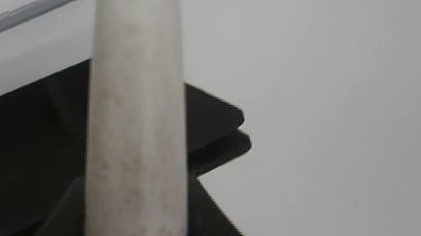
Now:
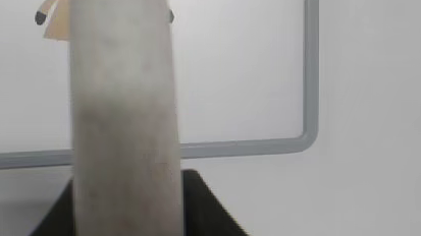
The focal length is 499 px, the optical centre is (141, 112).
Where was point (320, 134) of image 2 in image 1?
out of view
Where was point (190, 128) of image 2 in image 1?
out of view
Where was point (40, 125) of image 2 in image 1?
out of view
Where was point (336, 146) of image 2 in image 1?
out of view
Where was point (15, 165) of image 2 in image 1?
[4, 25]
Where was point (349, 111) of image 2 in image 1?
out of view
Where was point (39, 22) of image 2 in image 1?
out of view
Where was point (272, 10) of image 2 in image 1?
out of view
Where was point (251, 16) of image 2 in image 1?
out of view
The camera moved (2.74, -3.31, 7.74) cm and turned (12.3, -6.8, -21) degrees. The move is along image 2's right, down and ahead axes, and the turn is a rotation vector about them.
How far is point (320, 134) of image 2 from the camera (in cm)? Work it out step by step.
Same point in image 1: out of view, so can't triangulate
Depth by eye: about 26.5 cm
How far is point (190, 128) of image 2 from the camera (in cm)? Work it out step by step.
Same point in image 1: out of view, so can't triangulate
Depth by eye: about 25.3 cm
